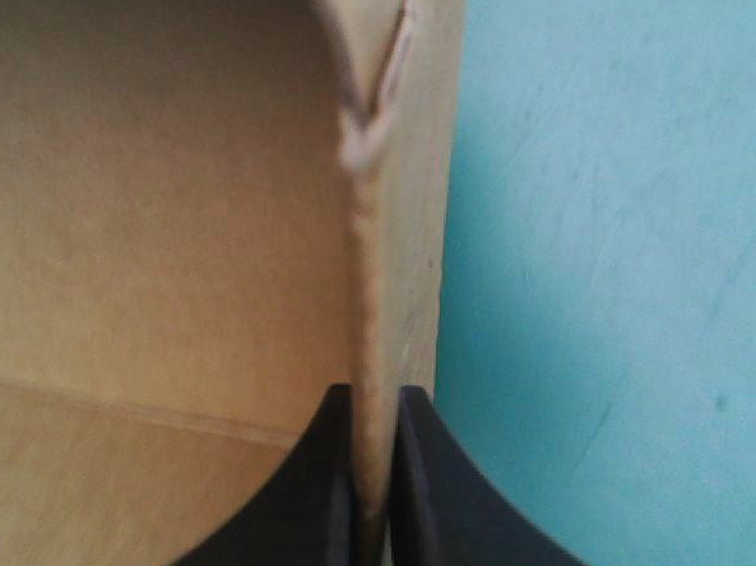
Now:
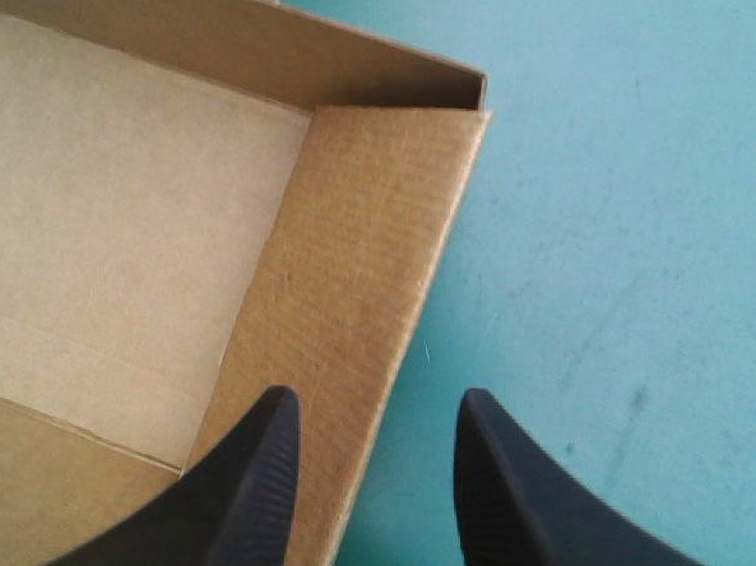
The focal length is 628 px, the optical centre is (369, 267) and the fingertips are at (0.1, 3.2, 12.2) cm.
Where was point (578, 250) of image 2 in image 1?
[730, 126]
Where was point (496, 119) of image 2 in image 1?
out of view
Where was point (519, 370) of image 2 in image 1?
[651, 294]
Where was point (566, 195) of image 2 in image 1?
[714, 48]
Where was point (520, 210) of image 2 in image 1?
[650, 74]
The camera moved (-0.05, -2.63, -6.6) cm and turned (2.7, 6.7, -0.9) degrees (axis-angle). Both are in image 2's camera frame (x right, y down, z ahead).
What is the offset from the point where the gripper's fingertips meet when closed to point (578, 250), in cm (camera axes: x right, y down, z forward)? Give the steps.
Same point in image 1: (730, 126)
Lens distortion: small
Corrected for the turn = (730, 126) rotated by (-2.7, -6.7, 0.9) degrees = (637, 169)
Parallax in y = 169 - 250 = -81 px
Pixels from centre = 169 - 267 = -98 px
Depth = (focal length · move down - pixels from centre · move ahead) / parallax = (628 · (-2.63) - (-98) · (-6.6)) / (-81) = (-1651.64 - 646.8) / (-81) = -2298.44 / (-81) = 28.4 cm
Right of the camera = (x - centre x) · depth / focal length = (578 - 369) · 28.4 / 628 = 9.5 cm
Down from the camera = (y - centre y) · depth / focal length = (250 - 267) · 28.4 / 628 = -0.8 cm
Offset = (right, down, depth) - fingertips = (9.5, -0.8, 28.4) - (0.1, 3.2, 12.2) = (9.4, -4.0, 16.2) cm
Would the fingertips close on that exact spot? no
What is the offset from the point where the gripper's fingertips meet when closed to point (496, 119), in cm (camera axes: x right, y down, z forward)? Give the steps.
Same point in image 1: out of view, so can't triangulate
Depth ≈ 29.1 cm
Right of the camera = (x - centre x) · depth / focal length = (496 - 369) · 29.1 / 628 = 5.9 cm
Down from the camera = (y - centre y) · depth / focal length = (119 - 267) · 29.1 / 628 = -6.9 cm
Offset = (right, down, depth) - fingertips = (5.9, -6.9, 29.1) - (0.1, 3.2, 12.2) = (5.8, -10.1, 16.9) cm
Would the fingertips close on that exact spot? no
